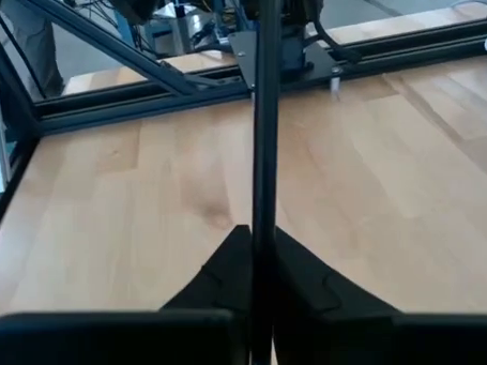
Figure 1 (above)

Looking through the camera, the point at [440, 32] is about 51.7 centimetres away.
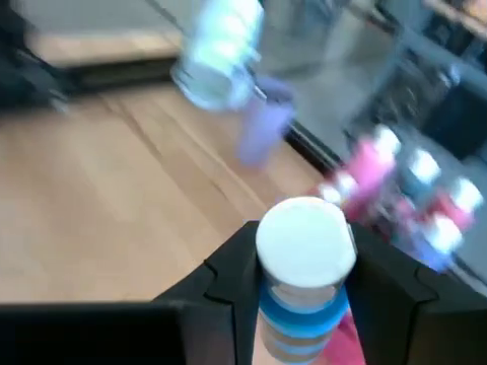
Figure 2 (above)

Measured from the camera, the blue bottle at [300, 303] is 8.8 centimetres away.
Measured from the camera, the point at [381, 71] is 321.6 centimetres away.
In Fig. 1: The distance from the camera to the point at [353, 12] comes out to 297.7 centimetres.
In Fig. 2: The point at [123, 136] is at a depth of 52.4 centimetres.
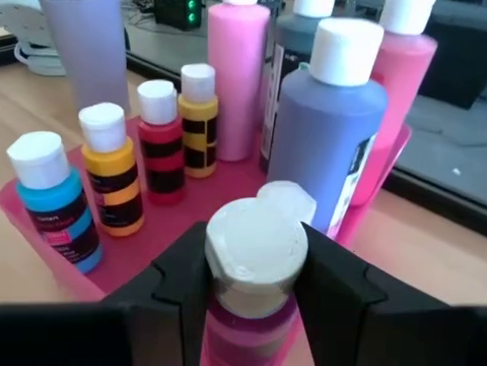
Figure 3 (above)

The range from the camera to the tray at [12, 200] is 18.5 centimetres.
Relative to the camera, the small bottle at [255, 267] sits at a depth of 8.2 centimetres.
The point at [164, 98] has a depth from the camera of 21.9 centimetres.
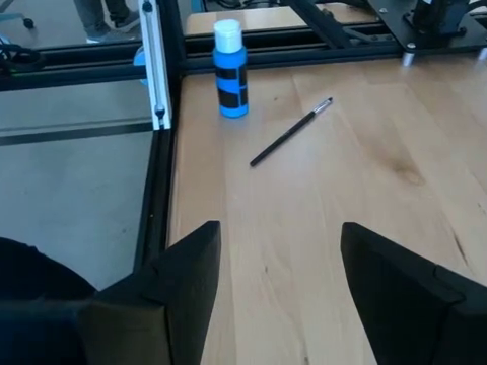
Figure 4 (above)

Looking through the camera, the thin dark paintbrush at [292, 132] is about 35.3 centimetres away.
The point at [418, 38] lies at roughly 42.5 centimetres from the camera.
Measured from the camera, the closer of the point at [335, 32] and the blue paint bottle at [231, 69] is the blue paint bottle at [231, 69].
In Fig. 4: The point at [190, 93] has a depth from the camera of 41.6 centimetres.
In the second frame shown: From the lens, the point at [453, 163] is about 242.0 centimetres away.
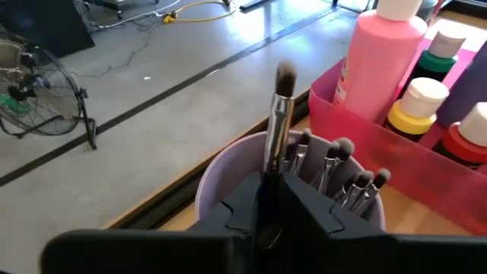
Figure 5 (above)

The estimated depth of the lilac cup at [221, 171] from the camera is 11.7 centimetres.
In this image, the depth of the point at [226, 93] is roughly 167.6 centimetres.
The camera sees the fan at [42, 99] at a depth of 135.0 centimetres.
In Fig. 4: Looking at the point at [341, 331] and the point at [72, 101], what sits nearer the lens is the point at [341, 331].
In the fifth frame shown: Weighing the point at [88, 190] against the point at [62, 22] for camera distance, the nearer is the point at [88, 190].
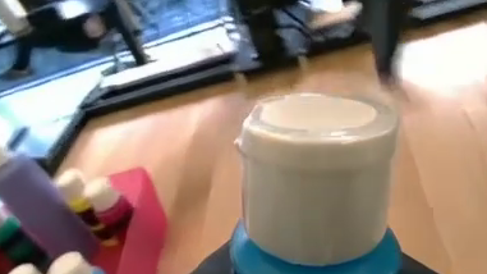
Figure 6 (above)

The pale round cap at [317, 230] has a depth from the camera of 6.2 centimetres.
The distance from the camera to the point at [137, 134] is 68.4 centimetres.
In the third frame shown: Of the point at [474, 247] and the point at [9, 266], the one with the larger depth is the point at [474, 247].
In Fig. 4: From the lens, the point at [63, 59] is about 46.1 centimetres away.
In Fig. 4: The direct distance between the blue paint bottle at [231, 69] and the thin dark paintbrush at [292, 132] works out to 9.1 centimetres.
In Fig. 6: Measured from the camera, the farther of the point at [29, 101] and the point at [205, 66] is the point at [29, 101].
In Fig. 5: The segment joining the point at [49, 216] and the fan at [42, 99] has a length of 66.2 centimetres.
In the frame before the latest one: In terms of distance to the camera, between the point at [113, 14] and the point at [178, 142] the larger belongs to the point at [113, 14].
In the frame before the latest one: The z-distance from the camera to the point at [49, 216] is 112.8 centimetres.
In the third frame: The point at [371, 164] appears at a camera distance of 26.0 centimetres.
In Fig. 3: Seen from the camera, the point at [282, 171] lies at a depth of 17.6 centimetres.
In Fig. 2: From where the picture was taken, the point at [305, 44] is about 325.0 centimetres away.
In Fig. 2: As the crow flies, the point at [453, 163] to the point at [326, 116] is 107.3 centimetres.
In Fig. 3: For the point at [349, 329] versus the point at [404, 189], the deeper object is the point at [404, 189].
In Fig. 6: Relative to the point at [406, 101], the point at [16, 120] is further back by 291.3 centimetres.
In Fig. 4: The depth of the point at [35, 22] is 248.7 centimetres.
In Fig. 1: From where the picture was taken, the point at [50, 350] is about 3.4 centimetres away.
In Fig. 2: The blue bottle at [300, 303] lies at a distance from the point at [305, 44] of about 352.2 centimetres.
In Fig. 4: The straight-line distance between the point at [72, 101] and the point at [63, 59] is 156.2 centimetres.
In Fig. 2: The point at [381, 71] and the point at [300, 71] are 102.0 centimetres apart.
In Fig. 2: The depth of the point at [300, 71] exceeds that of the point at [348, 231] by 269.7 centimetres.
